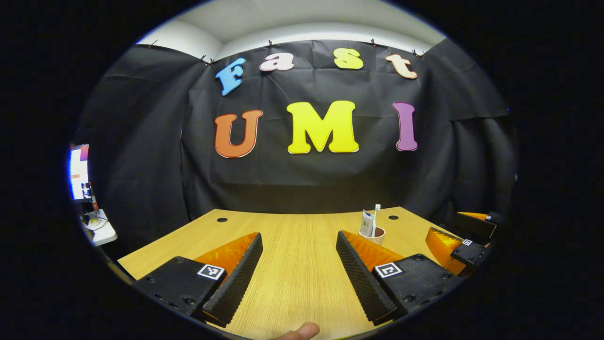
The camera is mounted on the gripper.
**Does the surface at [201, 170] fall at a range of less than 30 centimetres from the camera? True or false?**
false

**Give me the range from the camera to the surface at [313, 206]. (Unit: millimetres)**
about 550 millimetres

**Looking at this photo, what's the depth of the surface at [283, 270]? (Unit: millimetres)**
about 278 millimetres

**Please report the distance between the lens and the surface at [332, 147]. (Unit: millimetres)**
about 501 millimetres

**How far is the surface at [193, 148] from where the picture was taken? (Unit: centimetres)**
about 50.0 centimetres

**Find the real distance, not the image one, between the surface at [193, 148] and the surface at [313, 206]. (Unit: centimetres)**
about 55.4 centimetres

